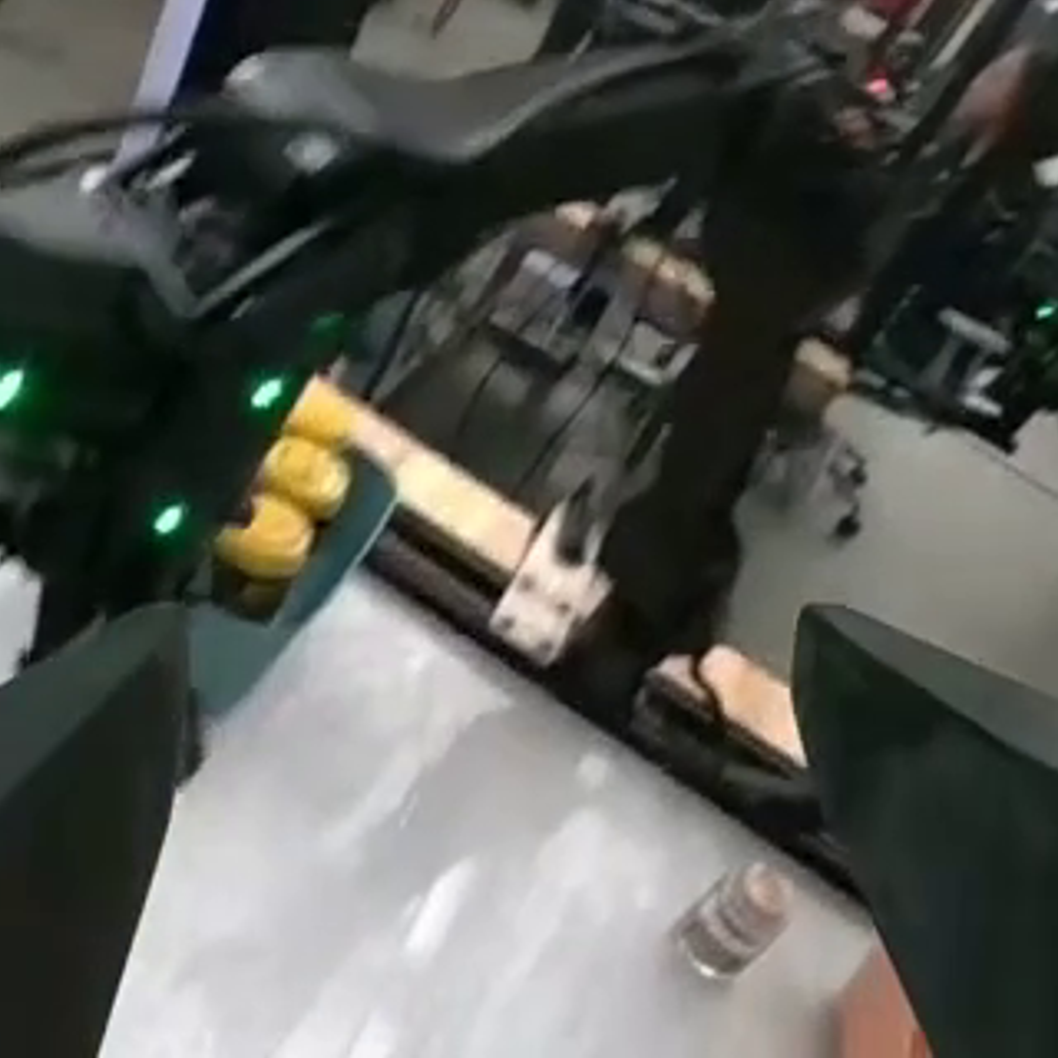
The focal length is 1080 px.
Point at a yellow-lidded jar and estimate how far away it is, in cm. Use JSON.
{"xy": [246, 590], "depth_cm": 54.3}
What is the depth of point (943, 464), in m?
3.99
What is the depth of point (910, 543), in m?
3.31
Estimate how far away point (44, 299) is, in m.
0.28
